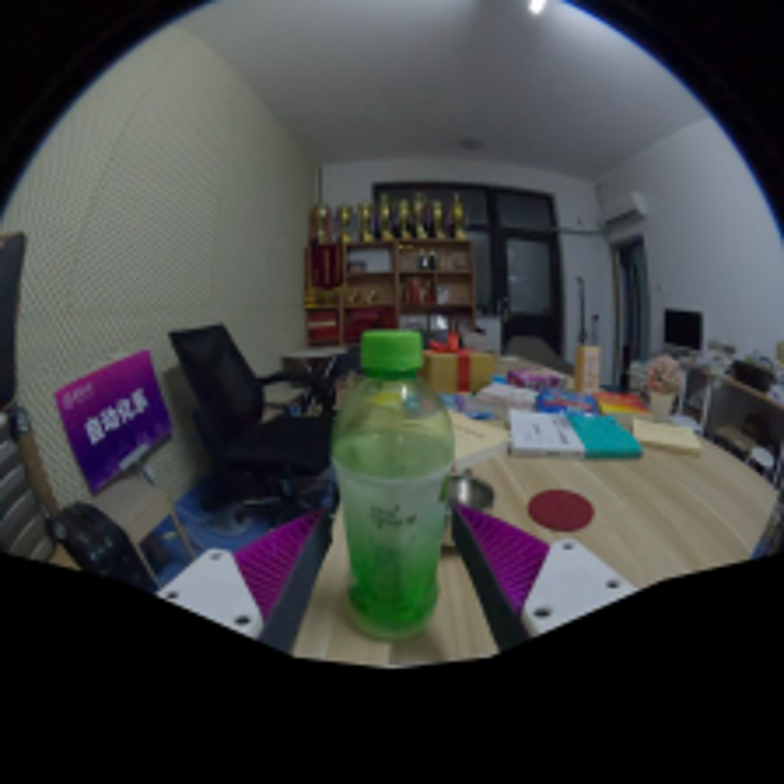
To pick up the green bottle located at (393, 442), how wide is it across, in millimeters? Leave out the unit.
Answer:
50
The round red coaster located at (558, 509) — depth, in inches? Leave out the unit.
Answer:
12.3
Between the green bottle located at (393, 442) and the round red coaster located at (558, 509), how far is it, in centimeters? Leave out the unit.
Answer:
29.8
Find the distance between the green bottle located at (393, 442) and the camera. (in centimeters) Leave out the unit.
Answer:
13.0
